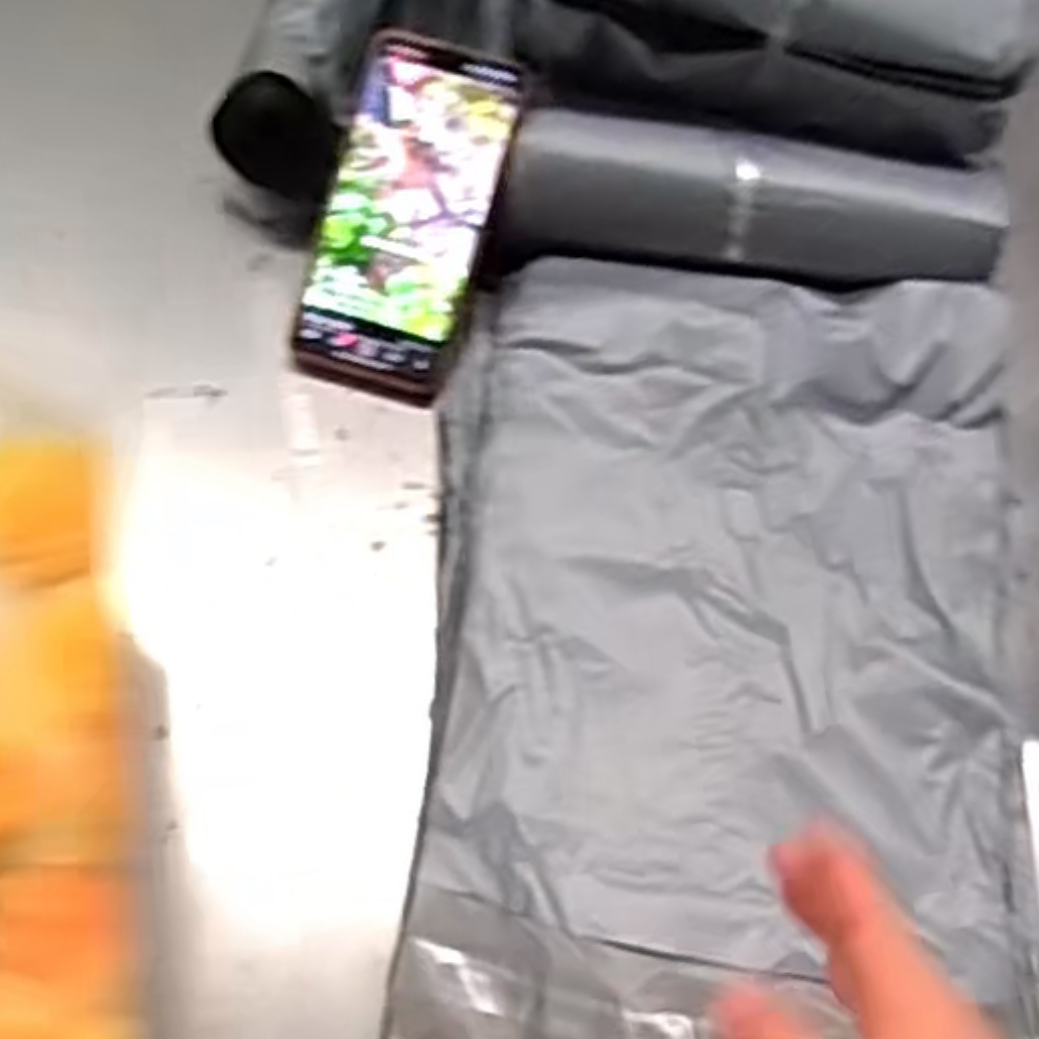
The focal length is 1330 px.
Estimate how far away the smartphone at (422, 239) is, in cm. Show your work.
Opposite edges: (452, 43), (352, 387)
Real size across the line of sight ≈ 17.3 cm
Size in pixels = √((452 - 352)² + (387 - 43)²) = 358 px
Depth = focal length × real size / size in pixels = 1330 × 17.3 / 358 = 64.3 cm
